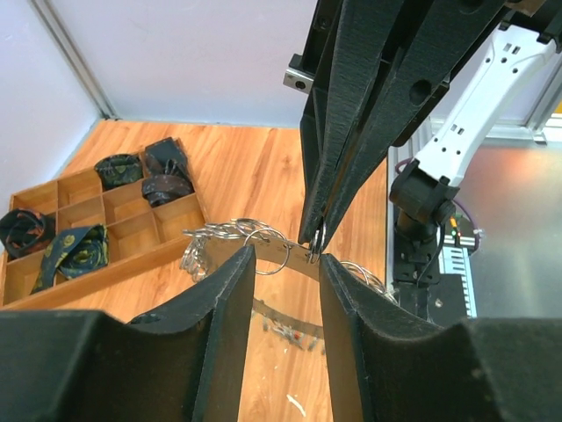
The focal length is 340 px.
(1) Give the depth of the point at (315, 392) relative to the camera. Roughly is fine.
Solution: About 0.46 meters.
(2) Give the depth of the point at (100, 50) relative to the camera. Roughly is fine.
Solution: About 0.77 meters.
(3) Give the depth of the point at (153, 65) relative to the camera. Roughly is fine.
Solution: About 0.78 meters.
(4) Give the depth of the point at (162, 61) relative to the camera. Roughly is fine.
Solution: About 0.77 meters.
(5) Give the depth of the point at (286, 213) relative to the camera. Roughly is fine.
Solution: About 0.64 meters.
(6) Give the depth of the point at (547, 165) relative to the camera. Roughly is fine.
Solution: About 0.65 meters.
